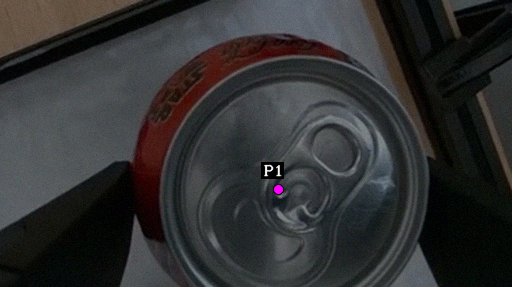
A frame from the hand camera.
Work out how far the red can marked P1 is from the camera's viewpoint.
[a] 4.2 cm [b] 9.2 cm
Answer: [b]
